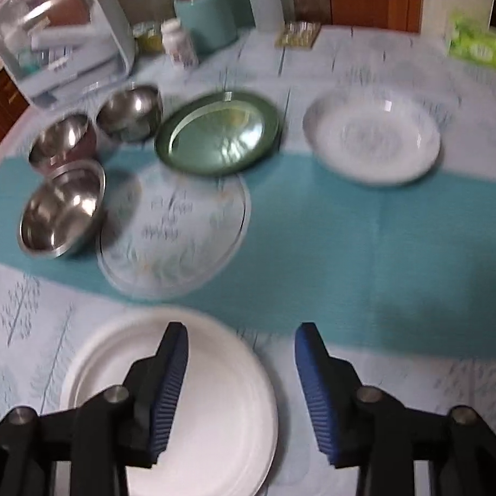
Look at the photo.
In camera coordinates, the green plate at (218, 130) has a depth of 17.6 inches.
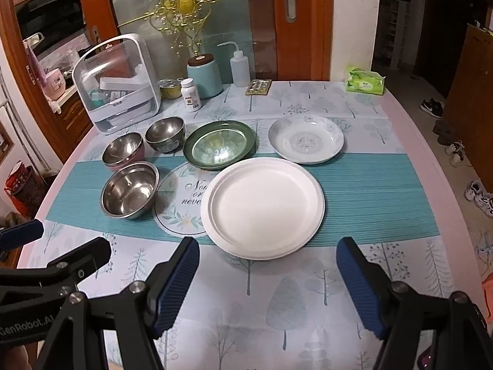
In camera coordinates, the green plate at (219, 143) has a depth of 21.6 inches.
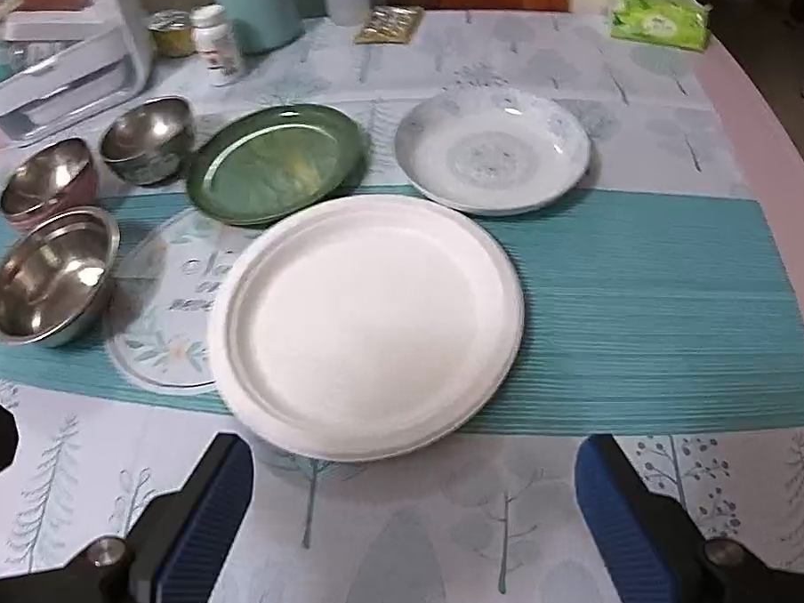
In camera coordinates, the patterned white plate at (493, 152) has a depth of 19.1 inches.
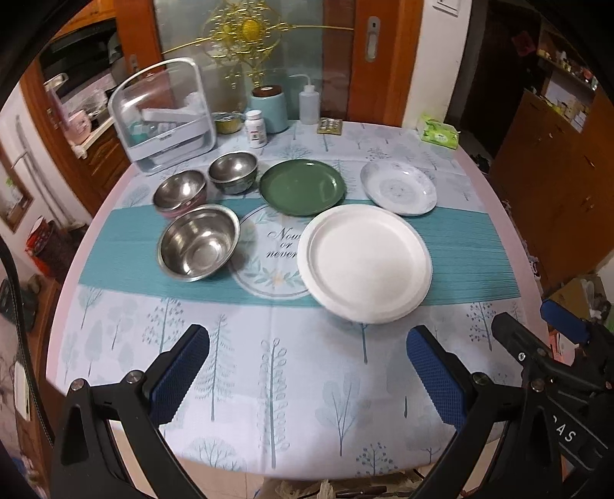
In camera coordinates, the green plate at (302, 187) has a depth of 18.6 inches.
